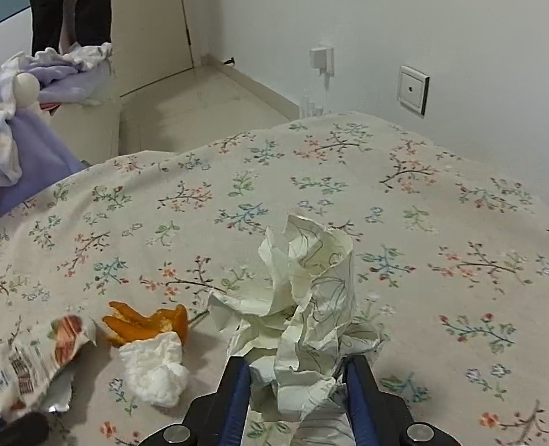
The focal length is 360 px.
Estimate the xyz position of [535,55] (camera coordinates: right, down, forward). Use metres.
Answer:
(0.367, -0.264, 0.377)

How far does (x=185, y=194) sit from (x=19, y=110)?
0.851ft

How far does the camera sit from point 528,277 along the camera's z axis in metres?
0.217

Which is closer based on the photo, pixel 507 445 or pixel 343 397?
pixel 343 397

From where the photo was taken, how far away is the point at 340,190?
328 mm

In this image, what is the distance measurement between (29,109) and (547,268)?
0.583 meters

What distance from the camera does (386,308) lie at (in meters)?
0.217

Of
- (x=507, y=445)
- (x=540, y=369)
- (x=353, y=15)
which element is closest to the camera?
(x=507, y=445)

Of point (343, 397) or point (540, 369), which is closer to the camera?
point (343, 397)

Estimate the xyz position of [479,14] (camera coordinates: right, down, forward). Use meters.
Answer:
(0.323, -0.361, 0.445)

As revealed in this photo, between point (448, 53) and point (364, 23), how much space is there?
285mm

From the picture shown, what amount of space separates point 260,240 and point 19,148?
322mm

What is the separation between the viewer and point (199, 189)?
0.353 meters

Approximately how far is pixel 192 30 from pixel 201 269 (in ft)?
8.833

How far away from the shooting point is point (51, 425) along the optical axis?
165 mm

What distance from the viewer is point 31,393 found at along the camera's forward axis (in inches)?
6.62

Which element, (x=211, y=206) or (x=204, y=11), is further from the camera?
(x=204, y=11)

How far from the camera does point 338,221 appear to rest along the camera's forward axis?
29.2 centimetres

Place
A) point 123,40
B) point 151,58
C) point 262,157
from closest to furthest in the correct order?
point 262,157 < point 123,40 < point 151,58

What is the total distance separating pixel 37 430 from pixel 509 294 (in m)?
0.315

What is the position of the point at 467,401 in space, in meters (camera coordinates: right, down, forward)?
(0.106, 0.095, 0.157)

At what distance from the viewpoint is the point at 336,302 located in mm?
111

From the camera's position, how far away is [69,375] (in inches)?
7.49
